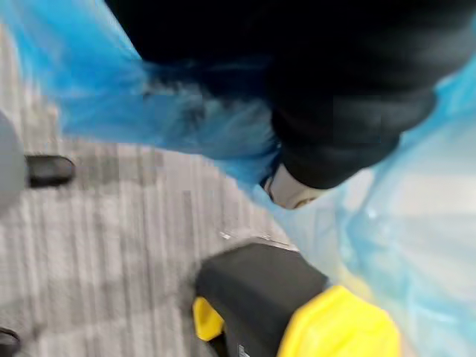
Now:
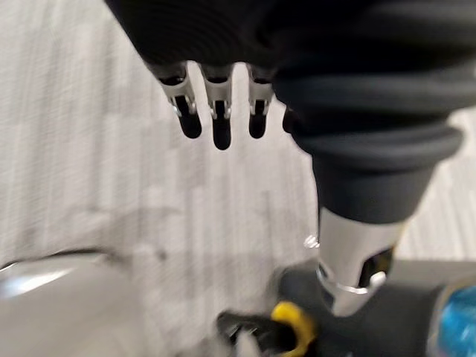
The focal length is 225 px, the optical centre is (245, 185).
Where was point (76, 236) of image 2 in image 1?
out of view
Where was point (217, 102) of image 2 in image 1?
moved
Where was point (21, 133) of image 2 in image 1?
out of view
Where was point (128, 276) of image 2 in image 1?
[18, 291]
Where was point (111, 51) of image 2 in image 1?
out of view
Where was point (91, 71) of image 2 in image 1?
out of view
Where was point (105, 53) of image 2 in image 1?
out of view
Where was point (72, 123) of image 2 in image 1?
out of view
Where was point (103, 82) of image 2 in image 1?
out of view
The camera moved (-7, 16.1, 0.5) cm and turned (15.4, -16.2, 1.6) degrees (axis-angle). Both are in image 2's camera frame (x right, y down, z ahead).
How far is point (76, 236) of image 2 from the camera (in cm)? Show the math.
In image 1: out of view, so can't triangulate
Depth ≈ 46.4 cm
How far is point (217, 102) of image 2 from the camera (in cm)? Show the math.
In image 1: it moved, so can't triangulate
Depth ≈ 17.2 cm
